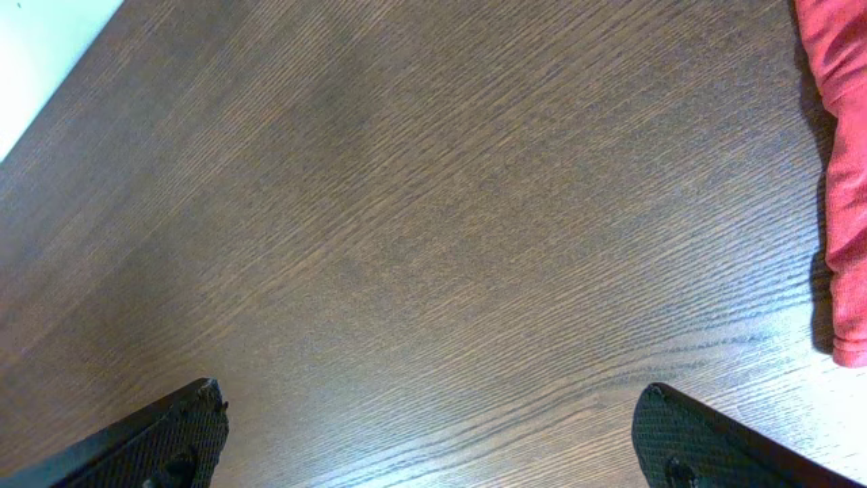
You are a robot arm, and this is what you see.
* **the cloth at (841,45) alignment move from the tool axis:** 18.6 cm to the right; 7.0 cm up.
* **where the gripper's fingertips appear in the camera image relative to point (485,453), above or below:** Above.
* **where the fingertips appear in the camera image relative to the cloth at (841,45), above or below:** Below.
